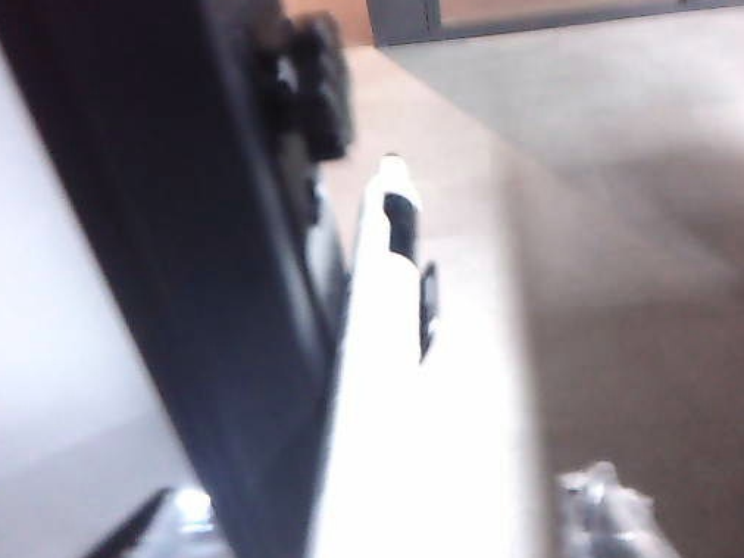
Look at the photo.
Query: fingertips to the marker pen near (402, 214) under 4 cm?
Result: no
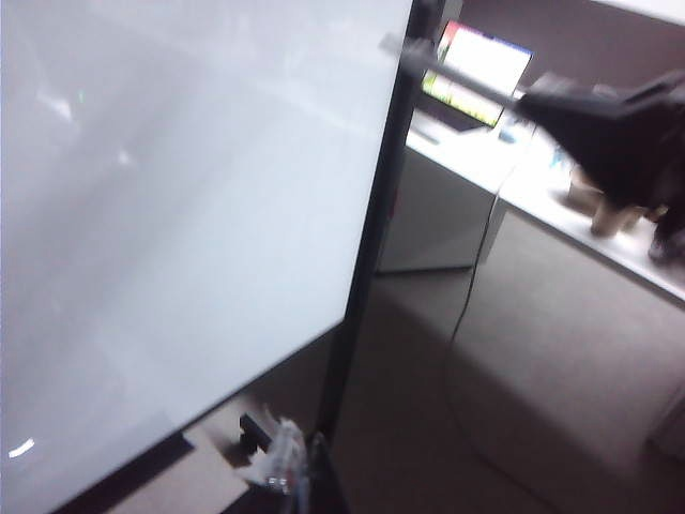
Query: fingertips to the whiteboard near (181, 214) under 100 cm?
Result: yes
